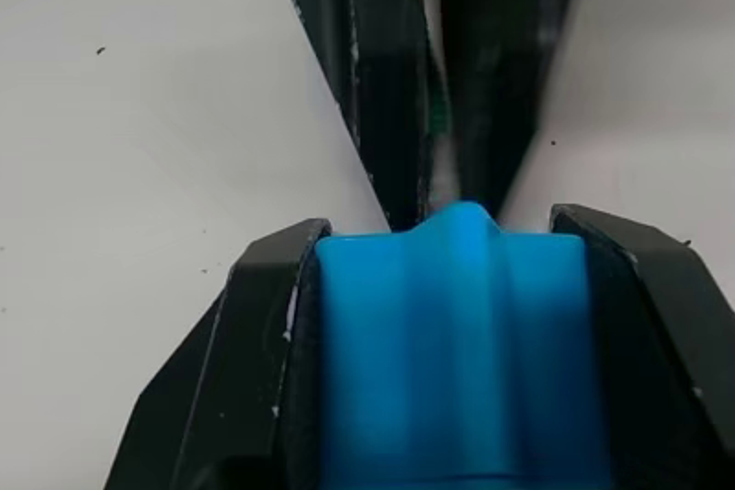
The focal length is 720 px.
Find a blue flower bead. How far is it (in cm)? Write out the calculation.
Pixel: (452, 364)
Edge pixels: (325, 351), (595, 349)
Size in pixels = sqrt((595 - 325)^2 + (351 - 349)^2) = 270 px
Actual size: about 2.9 cm
Distance from the camera = focal length * actual size / size in pixels = 720 * 2.9 / 270 = 7.7 cm
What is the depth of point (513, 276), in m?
0.080
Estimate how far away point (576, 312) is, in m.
0.079
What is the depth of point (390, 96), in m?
0.084
